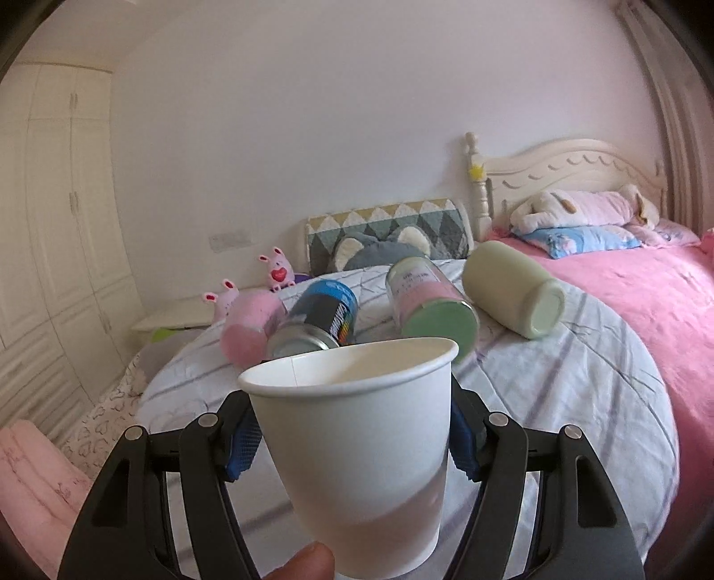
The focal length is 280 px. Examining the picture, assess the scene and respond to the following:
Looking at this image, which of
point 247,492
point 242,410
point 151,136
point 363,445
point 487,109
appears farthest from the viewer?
point 151,136

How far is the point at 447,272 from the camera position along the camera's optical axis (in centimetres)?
42.6

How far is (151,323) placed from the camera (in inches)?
49.86

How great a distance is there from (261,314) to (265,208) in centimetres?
120.1

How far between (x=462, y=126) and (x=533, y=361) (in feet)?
4.23

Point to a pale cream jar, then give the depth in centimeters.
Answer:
[513,290], 21.6 centimeters

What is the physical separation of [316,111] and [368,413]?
141.5 centimetres

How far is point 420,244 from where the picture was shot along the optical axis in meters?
1.00

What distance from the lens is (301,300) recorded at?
25.4 centimetres

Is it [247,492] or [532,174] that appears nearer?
[247,492]

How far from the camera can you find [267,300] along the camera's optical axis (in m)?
0.29

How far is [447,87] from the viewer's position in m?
1.00

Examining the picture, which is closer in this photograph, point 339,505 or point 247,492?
point 339,505

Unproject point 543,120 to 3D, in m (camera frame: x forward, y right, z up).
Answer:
(0.972, 1.026, 0.922)

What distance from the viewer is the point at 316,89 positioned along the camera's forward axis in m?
1.08

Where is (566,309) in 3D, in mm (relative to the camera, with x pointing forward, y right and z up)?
(239, 244, -18)

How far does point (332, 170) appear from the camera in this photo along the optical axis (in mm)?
1226

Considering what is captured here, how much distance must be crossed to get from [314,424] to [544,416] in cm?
15.8
